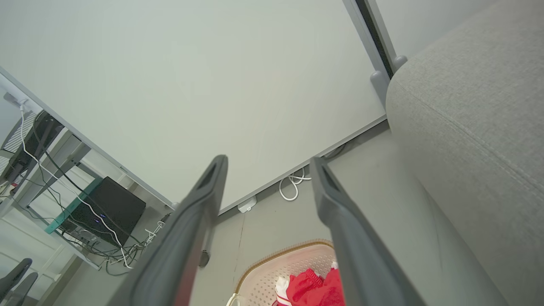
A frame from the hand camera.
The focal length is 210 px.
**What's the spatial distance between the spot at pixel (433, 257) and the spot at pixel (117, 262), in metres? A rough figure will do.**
Close to 1.84 metres.

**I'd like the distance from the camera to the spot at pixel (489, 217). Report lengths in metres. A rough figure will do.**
Estimated at 0.21 metres.

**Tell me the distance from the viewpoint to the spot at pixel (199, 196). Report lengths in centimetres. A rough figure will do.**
That's 8 centimetres.

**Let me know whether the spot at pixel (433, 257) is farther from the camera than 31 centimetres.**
Yes

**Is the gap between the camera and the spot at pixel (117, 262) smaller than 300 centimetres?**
Yes

